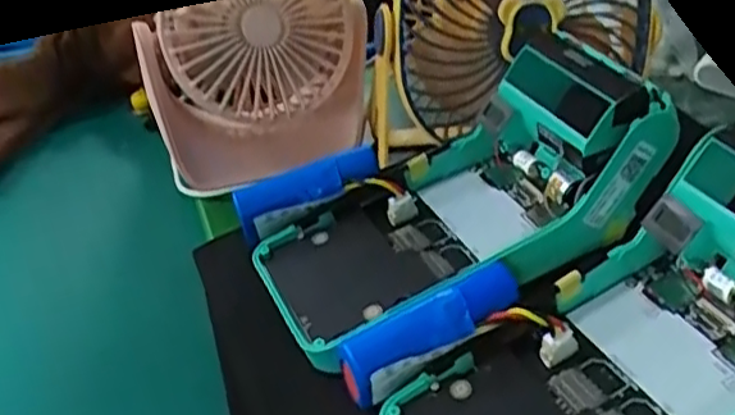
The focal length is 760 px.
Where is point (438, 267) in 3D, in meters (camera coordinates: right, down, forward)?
(0.029, 0.024, 0.312)

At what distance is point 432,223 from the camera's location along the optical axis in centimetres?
33.4

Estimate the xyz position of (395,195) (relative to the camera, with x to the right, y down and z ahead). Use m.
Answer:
(0.012, -0.005, 0.334)

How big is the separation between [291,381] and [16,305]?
0.413 meters

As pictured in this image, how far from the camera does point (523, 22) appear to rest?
0.426m

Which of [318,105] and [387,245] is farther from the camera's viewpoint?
[318,105]

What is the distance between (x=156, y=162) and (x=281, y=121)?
101mm

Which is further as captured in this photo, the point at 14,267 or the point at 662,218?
the point at 14,267

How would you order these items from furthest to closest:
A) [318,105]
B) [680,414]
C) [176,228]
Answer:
[176,228], [318,105], [680,414]

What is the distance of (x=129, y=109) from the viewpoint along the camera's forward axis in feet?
1.863

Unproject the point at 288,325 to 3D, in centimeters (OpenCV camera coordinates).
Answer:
(-3.1, 4.6, 29.5)

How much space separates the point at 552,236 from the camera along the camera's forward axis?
30.2cm

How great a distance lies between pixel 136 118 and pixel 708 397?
431mm

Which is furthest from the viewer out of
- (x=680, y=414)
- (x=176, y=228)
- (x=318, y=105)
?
(x=176, y=228)

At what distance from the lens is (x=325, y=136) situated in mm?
498

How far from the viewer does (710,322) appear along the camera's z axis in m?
0.273

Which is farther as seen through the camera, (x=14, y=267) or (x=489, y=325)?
(x=14, y=267)

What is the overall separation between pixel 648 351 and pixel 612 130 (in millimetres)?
85

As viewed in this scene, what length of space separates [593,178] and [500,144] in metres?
0.052

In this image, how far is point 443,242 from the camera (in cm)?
32.6

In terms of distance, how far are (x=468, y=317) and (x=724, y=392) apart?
0.286 feet

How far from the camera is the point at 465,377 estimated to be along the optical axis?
10.51 inches

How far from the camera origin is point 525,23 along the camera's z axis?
42.6cm
